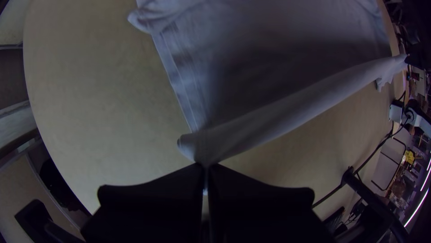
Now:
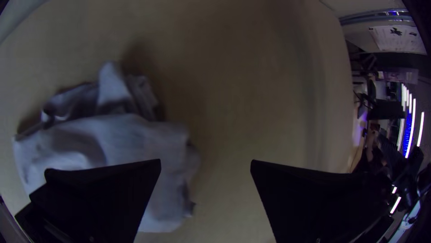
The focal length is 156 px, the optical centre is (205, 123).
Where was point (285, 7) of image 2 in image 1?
out of view
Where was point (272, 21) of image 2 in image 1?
out of view
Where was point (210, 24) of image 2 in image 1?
out of view
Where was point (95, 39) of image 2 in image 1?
out of view
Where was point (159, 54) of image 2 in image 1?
out of view
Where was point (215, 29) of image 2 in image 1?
out of view
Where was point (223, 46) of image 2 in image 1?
out of view
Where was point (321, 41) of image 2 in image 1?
out of view
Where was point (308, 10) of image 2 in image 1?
out of view
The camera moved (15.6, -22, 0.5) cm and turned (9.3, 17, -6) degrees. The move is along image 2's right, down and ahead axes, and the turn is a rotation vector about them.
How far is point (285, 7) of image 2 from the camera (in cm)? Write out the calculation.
In image 1: out of view, so can't triangulate
Depth ≈ 24.6 cm
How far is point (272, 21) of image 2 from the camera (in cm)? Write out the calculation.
In image 1: out of view, so can't triangulate
Depth ≈ 23.7 cm
